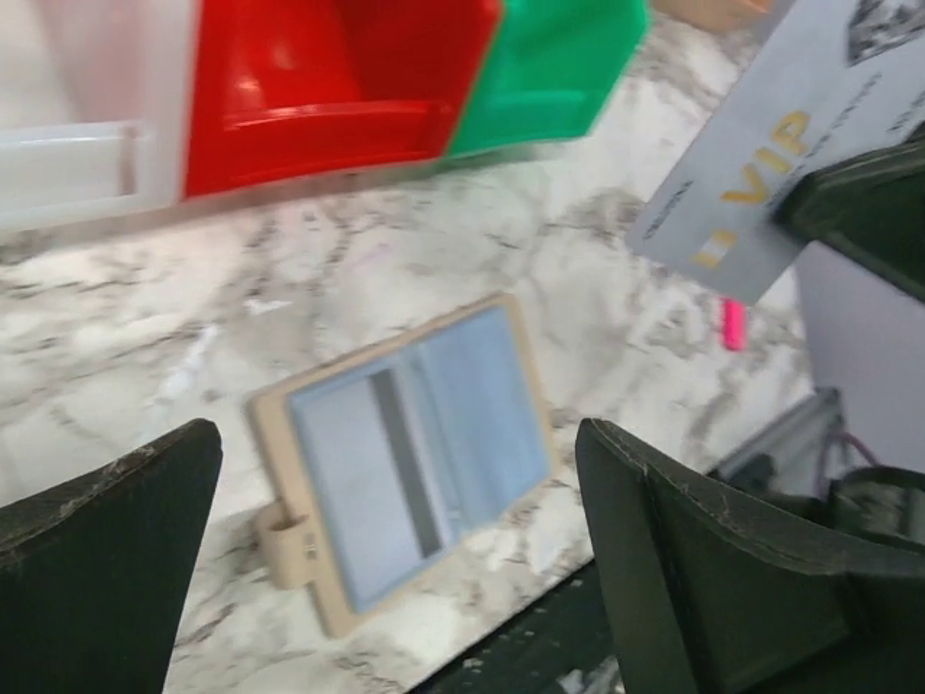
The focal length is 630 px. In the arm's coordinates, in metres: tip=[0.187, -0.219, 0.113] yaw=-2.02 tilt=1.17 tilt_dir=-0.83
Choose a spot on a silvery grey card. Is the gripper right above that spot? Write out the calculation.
Silvery grey card: at (856, 65)
Spot straight below the gripper: (219, 440)
Gap right in the image ≈ 0.075 m
Gap up in the image ≈ 0.088 m
Image right, in the arm's axes = (cos(yaw), sin(yaw)) = (cos(-2.02), sin(-2.02)) = (-0.434, -0.901)
Image up, in the arm's axes = (-sin(yaw), cos(yaw)) = (0.901, -0.434)
Move = gap right × image right + gap up × image up = 0.075 × (-0.434, -0.901) + 0.088 × (0.901, -0.434) = (0.047, -0.106) m
Goal = tip + move = (0.187, -0.219) + (0.047, -0.106) = (0.234, -0.325) m
Distance to move = √(0.047² + (-0.106)²) = 0.116 m
Lined up (within 0.02 m)? 0.116 ≥ 0.02, so no
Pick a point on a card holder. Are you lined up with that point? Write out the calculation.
Card holder: at (405, 441)
Spot straight below the gripper: (219, 440)
Gap right in the image ≈ 0.082 m
Gap up in the image ≈ 0.001 m
Image right, in the arm's axes = (cos(yaw), sin(yaw)) = (cos(-2.02), sin(-2.02)) = (-0.434, -0.901)
Image up, in the arm's axes = (-sin(yaw), cos(yaw)) = (0.901, -0.434)
Move = gap right × image right + gap up × image up = 0.082 × (-0.434, -0.901) + 0.001 × (0.901, -0.434) = (-0.035, -0.074) m
Goal = tip + move = (0.187, -0.219) + (-0.035, -0.074) = (0.152, -0.293) m
Distance to move = √((-0.035)² + (-0.074)²) = 0.082 m
Lined up (within 0.02 m)? 0.082 ≥ 0.02, so no
